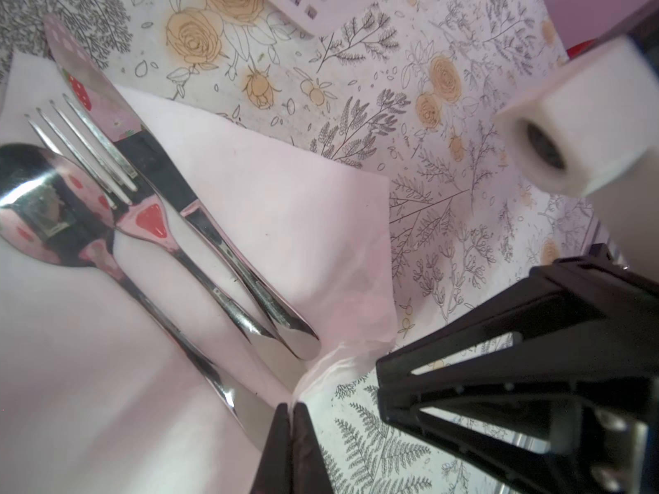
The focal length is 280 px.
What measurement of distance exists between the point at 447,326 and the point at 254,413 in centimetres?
10.0

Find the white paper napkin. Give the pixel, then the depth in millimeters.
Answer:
(272,222), 151 millimeters

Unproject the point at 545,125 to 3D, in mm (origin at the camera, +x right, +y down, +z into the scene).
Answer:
(62, -33, 92)

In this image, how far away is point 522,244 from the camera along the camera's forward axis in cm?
29.0

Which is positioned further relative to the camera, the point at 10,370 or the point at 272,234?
the point at 272,234

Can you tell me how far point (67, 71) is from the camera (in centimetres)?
10.8

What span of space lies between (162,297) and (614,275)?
188 mm

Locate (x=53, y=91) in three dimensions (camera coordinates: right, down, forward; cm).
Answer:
(-11.6, -6.1, 10.4)

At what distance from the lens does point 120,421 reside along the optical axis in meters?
0.10

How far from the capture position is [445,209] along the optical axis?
23.5 cm

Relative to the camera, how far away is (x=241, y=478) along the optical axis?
12.4 centimetres

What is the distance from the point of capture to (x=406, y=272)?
20.4 centimetres

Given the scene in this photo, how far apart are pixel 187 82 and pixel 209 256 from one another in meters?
0.09

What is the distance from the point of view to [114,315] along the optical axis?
4.14 inches

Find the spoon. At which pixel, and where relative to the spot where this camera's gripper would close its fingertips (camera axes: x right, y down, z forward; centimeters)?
(37,201), offset (-9.8, -7.1, 0.2)

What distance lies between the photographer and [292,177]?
0.16 metres

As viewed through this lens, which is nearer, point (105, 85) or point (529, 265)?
point (105, 85)

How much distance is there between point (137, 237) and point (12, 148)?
5.0 cm

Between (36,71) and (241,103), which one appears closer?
(36,71)
